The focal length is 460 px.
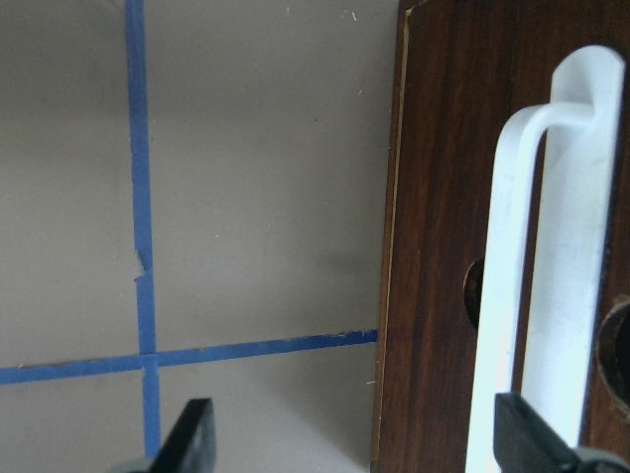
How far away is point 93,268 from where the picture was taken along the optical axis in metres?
0.274

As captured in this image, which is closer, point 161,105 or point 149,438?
point 161,105

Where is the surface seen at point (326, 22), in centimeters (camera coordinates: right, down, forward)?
(0.8, -13.8, 29.4)

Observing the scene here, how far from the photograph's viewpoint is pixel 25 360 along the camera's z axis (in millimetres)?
270

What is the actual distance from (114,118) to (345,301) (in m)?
0.190

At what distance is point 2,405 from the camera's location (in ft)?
0.884

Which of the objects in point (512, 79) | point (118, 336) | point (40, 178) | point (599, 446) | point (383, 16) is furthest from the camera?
point (383, 16)

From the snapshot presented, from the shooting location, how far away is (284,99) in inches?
11.55

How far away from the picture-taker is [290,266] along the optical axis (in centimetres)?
31.2

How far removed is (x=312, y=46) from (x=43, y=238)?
19.9cm

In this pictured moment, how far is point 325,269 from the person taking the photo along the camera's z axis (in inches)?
12.63

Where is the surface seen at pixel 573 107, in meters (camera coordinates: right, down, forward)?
(0.091, -0.045, 0.160)

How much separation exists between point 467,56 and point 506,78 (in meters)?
0.034

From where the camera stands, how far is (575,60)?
6.53 inches

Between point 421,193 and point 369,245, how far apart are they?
6.3cm

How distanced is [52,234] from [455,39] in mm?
251

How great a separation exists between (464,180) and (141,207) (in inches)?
7.38

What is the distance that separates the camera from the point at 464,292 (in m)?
0.244

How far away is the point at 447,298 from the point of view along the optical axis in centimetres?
25.9

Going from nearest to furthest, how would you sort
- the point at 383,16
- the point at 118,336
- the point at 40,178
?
the point at 40,178 → the point at 118,336 → the point at 383,16

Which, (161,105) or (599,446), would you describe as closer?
(599,446)

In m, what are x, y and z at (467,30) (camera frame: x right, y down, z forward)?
(0.079, -0.107, 0.236)
